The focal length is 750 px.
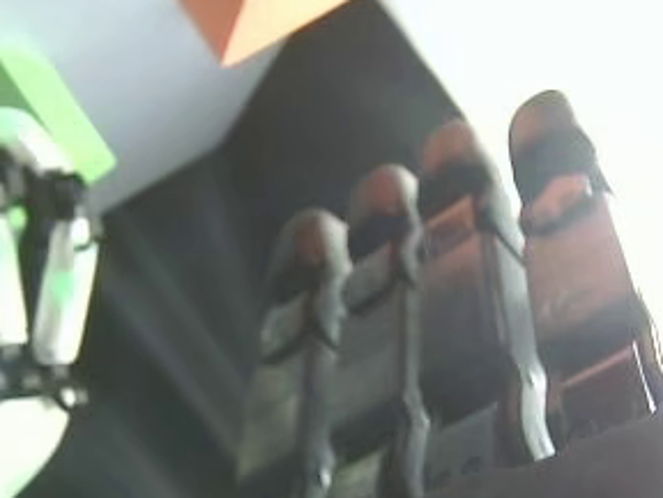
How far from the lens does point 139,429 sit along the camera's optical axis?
860 mm

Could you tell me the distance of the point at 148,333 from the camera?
2.906 ft

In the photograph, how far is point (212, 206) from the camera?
0.946 meters

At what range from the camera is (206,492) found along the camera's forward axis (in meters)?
0.868

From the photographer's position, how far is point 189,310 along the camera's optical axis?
908 mm

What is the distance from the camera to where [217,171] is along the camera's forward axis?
0.958 metres

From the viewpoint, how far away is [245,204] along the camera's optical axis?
0.959 meters

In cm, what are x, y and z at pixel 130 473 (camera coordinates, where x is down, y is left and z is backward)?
(25.8, 23.5, -84.7)

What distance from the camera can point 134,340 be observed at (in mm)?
880

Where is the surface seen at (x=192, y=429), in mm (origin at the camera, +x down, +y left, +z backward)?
(213, 167, -879)

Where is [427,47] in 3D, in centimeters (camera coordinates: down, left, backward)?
(-19.3, -9.3, -79.8)

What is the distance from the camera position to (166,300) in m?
0.901
